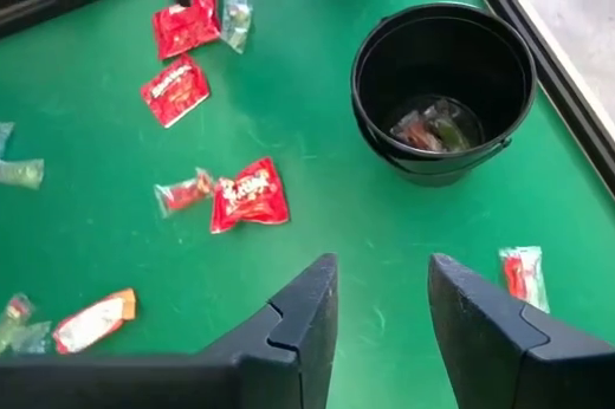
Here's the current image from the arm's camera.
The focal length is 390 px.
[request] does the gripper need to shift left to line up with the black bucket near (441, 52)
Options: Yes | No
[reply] No
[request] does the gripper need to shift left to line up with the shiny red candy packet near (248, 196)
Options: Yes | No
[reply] Yes
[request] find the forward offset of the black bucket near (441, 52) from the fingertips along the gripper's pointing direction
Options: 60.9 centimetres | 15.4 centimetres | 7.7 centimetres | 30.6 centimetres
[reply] 30.6 centimetres
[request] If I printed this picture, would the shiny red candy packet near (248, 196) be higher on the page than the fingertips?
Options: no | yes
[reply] yes
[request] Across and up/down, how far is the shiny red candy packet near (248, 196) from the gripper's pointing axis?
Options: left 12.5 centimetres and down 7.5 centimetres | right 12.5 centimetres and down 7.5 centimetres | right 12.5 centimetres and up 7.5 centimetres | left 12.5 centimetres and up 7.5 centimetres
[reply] left 12.5 centimetres and down 7.5 centimetres
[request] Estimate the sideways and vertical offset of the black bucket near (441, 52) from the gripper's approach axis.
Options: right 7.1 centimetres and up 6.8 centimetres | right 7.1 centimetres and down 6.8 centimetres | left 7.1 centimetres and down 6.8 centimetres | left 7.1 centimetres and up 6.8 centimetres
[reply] right 7.1 centimetres and up 6.8 centimetres
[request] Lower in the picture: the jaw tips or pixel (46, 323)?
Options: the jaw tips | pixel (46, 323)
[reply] pixel (46, 323)
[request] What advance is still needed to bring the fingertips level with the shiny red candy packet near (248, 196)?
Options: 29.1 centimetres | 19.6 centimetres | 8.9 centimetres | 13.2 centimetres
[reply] 29.1 centimetres
